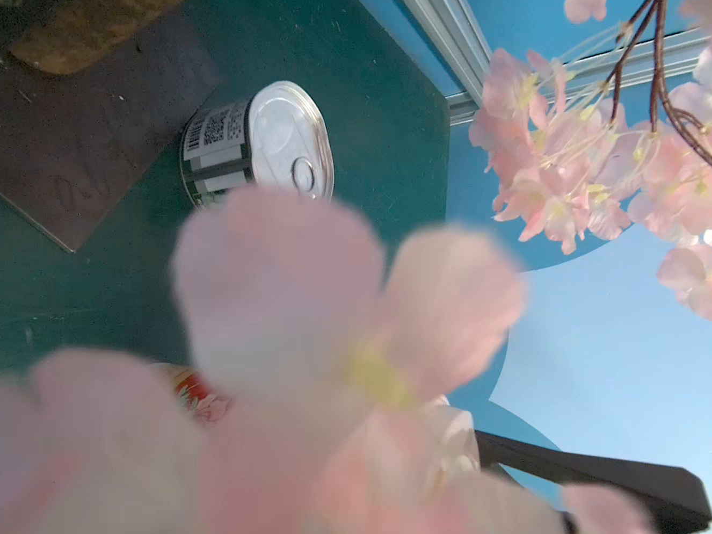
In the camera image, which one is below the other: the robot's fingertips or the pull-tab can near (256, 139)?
The robot's fingertips appear below the pull-tab can near (256, 139) in the camera image.
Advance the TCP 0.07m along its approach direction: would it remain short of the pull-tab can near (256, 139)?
Yes
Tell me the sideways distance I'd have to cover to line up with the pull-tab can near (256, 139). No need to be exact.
Just about 0.04m to the left.
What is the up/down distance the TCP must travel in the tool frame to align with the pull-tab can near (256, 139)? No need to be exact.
0.08m up in the tool frame.
